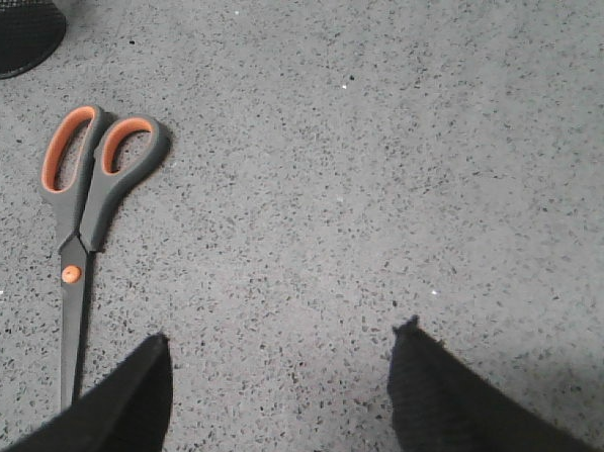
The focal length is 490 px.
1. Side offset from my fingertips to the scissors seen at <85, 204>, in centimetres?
11.5 cm left or so.
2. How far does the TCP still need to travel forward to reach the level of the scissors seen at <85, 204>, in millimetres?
184 mm along the approach axis.
